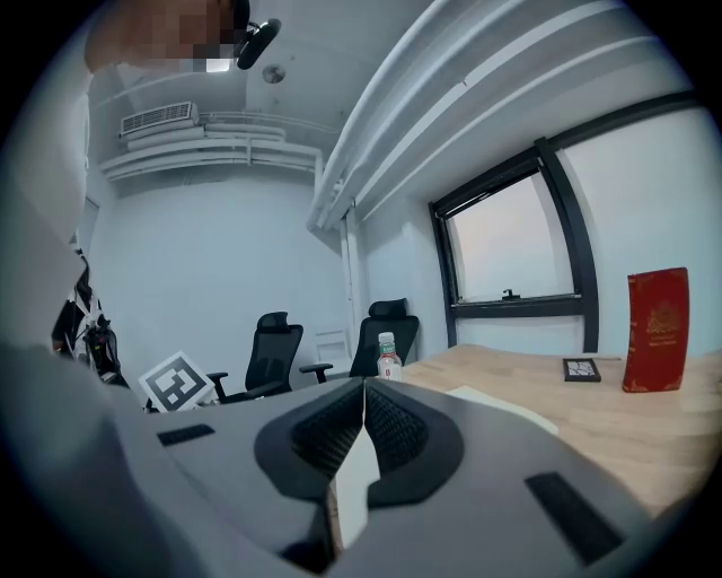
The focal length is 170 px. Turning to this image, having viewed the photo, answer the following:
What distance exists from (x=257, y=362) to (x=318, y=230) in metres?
1.618

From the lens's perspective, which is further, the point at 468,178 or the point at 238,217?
the point at 238,217

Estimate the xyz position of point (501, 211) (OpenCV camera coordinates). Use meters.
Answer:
(0.884, -0.511, 0.854)

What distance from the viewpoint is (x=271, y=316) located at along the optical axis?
4.401 feet

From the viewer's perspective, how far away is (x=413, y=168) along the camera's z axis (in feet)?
3.601

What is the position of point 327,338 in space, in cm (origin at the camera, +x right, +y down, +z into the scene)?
(-40.9, 53.8, 190.6)

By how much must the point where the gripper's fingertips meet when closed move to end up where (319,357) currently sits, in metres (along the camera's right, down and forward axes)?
(-0.490, 0.702, 1.747)

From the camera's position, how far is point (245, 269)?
1.641 metres

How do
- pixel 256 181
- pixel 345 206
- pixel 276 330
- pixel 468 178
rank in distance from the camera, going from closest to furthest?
pixel 468 178, pixel 276 330, pixel 345 206, pixel 256 181

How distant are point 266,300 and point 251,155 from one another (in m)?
1.671

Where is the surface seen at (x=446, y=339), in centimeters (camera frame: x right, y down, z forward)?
(63.2, 36.4, 119.9)

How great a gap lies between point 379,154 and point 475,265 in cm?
101.6

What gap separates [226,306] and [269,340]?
0.752 m

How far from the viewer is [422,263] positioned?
1.180m

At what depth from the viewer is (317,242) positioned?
6.645ft

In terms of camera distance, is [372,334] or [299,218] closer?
[372,334]

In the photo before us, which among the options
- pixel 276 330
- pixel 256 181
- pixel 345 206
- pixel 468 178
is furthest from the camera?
pixel 256 181

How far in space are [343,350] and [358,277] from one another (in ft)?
3.011

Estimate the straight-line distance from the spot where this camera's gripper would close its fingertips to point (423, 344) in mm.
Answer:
1146

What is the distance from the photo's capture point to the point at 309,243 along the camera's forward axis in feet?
6.497

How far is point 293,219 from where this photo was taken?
1.919 meters

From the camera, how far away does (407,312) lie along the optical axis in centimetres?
126.3

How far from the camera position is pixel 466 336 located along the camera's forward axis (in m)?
1.153

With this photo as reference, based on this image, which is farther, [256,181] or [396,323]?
[256,181]

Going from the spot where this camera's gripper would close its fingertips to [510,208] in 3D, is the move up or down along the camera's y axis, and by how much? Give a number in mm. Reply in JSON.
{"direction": "up", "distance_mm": 570}

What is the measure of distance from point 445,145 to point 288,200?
1.837m

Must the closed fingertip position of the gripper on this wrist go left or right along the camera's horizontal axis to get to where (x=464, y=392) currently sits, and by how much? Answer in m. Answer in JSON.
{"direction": "right", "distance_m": 0.245}
